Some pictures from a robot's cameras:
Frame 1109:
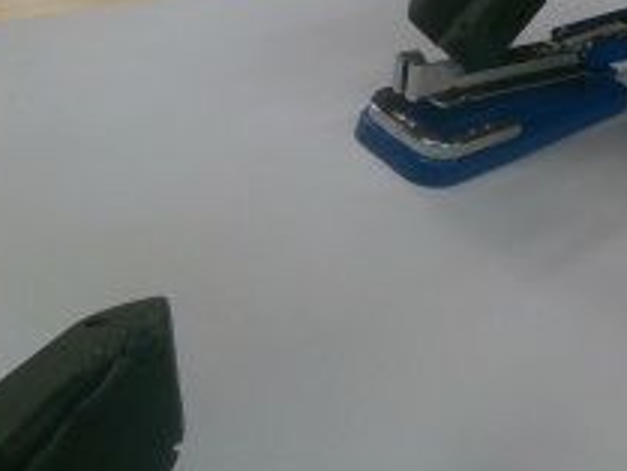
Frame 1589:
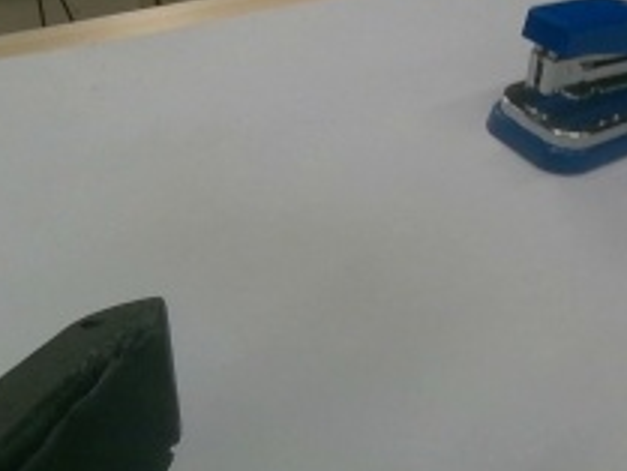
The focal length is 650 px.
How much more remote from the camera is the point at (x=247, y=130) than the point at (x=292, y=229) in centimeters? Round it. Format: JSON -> {"value_cm": 6}
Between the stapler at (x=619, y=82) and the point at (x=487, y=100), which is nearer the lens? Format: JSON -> {"value": "stapler at (x=619, y=82)"}
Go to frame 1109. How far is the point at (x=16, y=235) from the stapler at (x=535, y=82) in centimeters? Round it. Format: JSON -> {"value_cm": 21}
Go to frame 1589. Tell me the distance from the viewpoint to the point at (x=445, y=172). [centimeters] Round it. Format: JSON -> {"value_cm": 27}
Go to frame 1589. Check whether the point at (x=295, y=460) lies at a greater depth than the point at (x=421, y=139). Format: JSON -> {"value": false}
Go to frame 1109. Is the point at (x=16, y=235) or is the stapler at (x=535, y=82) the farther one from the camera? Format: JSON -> {"value": "stapler at (x=535, y=82)"}
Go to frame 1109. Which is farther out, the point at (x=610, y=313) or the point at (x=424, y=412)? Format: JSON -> {"value": "point at (x=610, y=313)"}
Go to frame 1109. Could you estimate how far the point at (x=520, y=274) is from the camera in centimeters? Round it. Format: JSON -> {"value_cm": 21}
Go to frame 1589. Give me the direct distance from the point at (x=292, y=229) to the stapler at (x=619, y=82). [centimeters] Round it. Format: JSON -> {"value_cm": 15}
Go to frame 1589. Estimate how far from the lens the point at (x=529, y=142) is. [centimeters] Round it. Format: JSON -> {"value_cm": 27}
